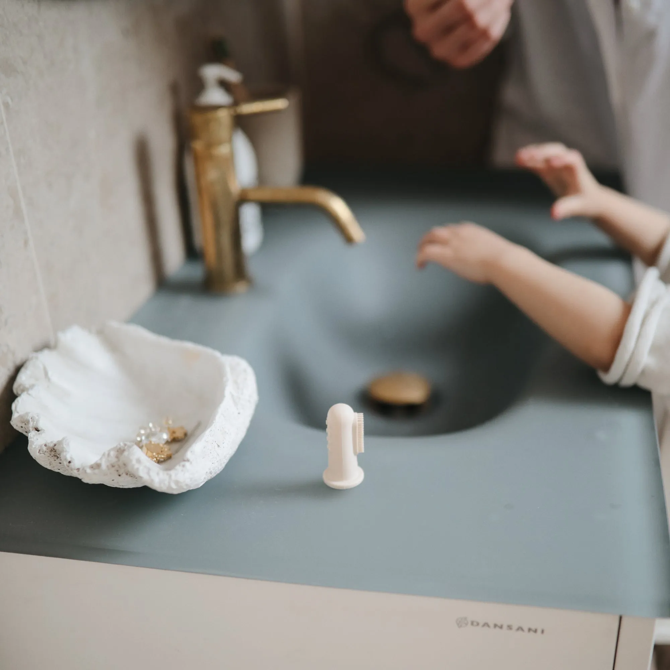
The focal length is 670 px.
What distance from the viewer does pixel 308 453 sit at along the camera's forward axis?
561 millimetres

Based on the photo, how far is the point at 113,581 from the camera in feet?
1.55

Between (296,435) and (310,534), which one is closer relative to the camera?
(310,534)

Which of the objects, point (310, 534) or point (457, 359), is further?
point (457, 359)

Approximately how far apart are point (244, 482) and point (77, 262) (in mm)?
290

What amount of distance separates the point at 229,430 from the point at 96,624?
172mm

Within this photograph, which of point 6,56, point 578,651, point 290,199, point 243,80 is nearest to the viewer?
point 578,651

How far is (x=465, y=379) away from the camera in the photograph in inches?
35.9

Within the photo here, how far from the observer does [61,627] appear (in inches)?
19.7

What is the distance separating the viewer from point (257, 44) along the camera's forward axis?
1146 millimetres

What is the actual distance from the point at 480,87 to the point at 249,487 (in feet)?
2.95

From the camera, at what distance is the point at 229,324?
75 cm

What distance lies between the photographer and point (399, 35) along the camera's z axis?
1122 millimetres

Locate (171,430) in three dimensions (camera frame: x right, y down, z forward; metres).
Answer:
(-0.14, 0.08, 0.56)

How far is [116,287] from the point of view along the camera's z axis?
0.73 metres

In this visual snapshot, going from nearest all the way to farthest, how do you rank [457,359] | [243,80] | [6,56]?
[6,56]
[457,359]
[243,80]

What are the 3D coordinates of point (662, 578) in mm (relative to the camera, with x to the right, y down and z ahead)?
(215, 159, 436)

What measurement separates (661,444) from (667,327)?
26cm

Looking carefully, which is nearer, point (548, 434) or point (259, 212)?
point (548, 434)

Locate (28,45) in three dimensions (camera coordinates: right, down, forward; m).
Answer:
(-0.26, -0.25, 0.57)

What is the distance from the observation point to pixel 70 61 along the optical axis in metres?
0.64

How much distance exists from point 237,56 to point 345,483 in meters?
0.88

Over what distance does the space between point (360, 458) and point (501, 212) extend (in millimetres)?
603
